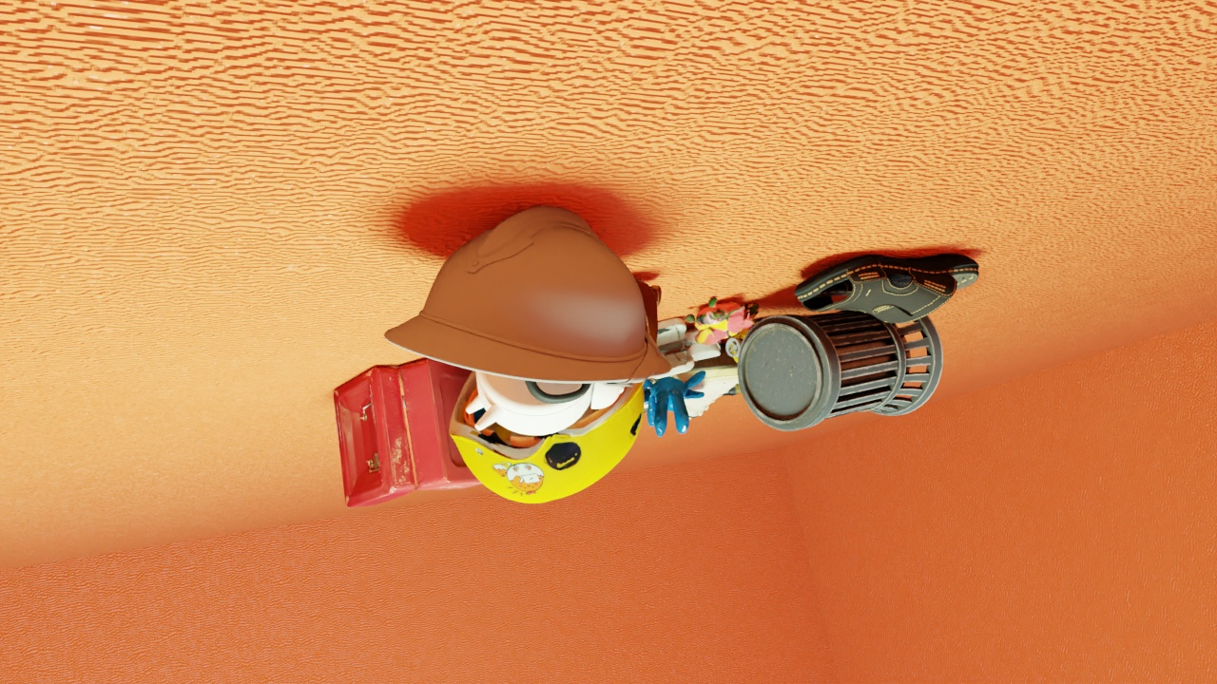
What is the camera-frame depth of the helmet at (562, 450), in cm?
103.4
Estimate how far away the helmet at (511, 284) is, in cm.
67.9
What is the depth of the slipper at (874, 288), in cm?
102.1
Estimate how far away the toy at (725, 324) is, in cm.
107.0
